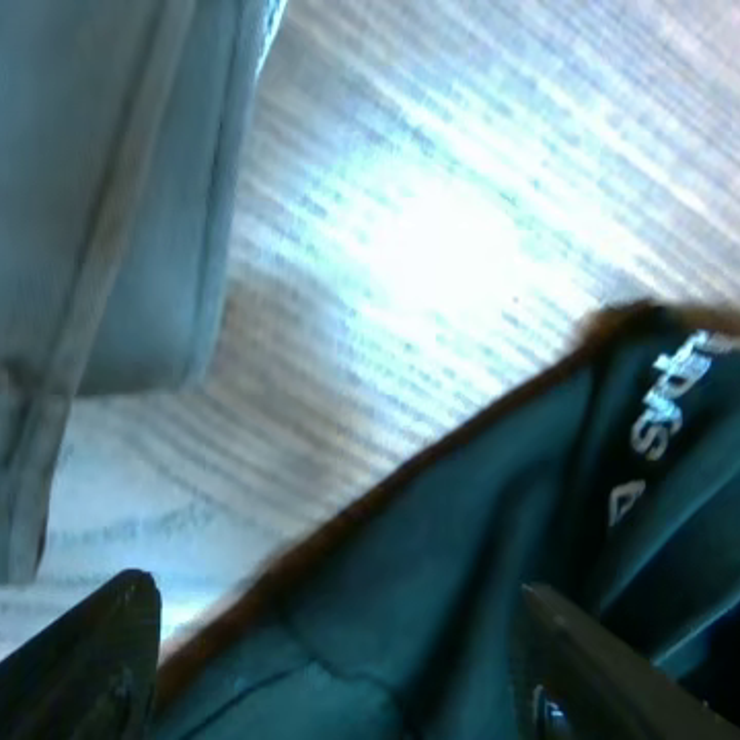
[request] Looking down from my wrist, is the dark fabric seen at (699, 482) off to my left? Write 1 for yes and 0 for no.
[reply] 0
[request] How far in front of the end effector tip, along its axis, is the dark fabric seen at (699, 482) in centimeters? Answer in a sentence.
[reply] Ignoring sideways offset, the dark fabric seen at (699, 482) is ahead of the fingertips along the tool axis by 3.2 cm.
